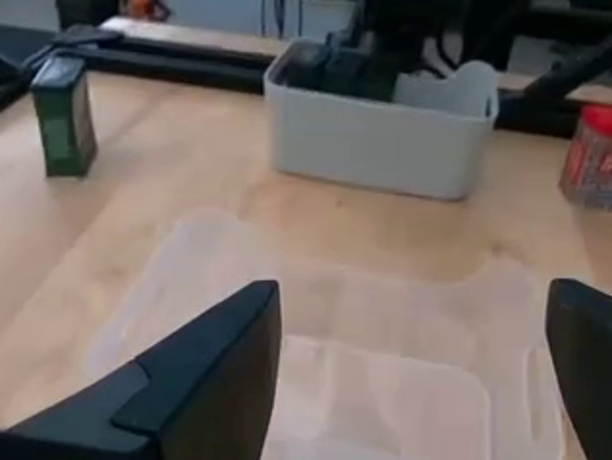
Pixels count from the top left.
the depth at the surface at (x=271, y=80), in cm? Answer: 52.5 centimetres
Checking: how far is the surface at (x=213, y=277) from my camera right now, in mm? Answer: 432 millimetres
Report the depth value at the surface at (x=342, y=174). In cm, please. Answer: 53.6 centimetres
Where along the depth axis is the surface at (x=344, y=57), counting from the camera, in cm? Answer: 55.4 centimetres
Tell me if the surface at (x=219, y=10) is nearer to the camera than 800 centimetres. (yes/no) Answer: yes
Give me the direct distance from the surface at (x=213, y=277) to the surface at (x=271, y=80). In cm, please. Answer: 18.6 centimetres
